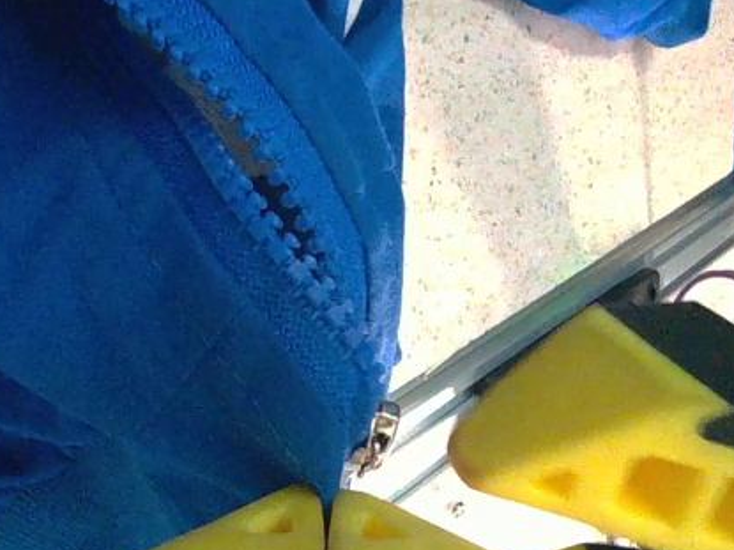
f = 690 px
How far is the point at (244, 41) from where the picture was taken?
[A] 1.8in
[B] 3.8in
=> [B] 3.8in
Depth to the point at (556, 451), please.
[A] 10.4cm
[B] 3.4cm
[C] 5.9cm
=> [A] 10.4cm
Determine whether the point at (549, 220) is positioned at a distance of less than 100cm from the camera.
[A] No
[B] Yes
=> [B] Yes
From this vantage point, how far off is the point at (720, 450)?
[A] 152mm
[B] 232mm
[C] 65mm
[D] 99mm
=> [D] 99mm
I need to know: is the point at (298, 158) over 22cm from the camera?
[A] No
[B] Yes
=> [A] No
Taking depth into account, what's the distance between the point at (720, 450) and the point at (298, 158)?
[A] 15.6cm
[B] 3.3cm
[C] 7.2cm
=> [C] 7.2cm
